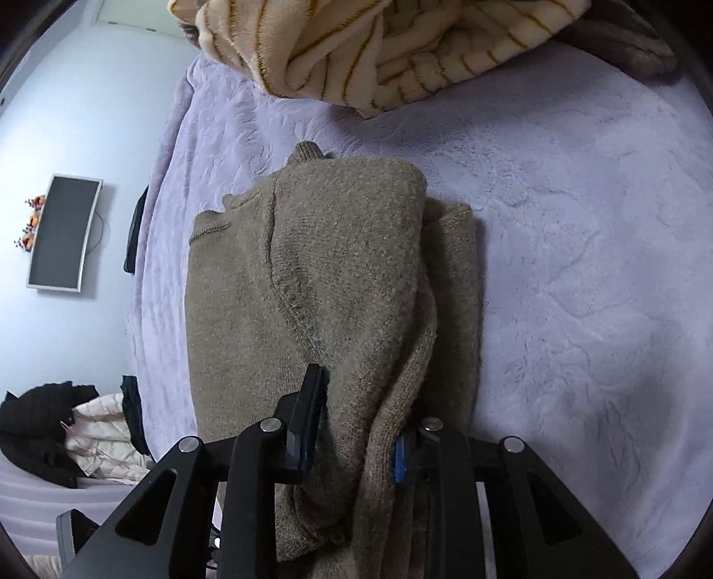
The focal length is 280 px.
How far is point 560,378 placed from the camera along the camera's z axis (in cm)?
7.0

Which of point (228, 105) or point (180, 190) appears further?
point (180, 190)

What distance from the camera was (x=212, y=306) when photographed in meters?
0.158

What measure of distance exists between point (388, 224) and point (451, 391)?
0.062 meters

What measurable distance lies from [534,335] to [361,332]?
0.060 m

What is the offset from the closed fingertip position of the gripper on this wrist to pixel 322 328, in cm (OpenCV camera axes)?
(-1.1, -2.7, -2.6)

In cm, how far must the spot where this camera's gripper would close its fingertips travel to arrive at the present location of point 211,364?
8.9

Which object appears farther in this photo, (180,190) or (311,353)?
(180,190)

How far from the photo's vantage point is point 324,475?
0.076 metres

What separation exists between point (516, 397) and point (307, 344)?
0.084 m

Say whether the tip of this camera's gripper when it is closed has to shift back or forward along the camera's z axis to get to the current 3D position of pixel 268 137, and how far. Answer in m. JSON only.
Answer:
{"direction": "forward", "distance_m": 0.070}

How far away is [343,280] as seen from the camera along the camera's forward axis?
3.60 inches

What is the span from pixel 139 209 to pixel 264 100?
2.347 feet

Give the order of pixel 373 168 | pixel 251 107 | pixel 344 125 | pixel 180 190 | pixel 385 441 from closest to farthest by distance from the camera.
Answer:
pixel 385 441
pixel 373 168
pixel 344 125
pixel 251 107
pixel 180 190

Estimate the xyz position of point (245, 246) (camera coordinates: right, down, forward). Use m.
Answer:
(-0.058, -0.032, 0.143)

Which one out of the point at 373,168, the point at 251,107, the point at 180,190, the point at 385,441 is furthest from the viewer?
the point at 180,190

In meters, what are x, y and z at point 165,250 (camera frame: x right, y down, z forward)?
(-0.310, -0.089, 0.380)

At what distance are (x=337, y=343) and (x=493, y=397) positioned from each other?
0.061 meters

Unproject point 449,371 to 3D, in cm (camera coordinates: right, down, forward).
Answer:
(3.6, 2.4, 9.1)

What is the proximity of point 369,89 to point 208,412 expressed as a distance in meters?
0.205

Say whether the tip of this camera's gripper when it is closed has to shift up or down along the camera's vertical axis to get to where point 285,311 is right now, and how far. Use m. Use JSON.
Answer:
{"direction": "up", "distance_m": 0.033}

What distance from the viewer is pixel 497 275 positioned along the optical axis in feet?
0.287

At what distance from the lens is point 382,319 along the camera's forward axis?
0.262ft

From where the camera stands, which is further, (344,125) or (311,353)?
(344,125)

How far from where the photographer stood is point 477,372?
0.294 ft

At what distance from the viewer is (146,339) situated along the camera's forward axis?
0.458 metres

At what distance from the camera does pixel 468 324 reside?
0.297 feet
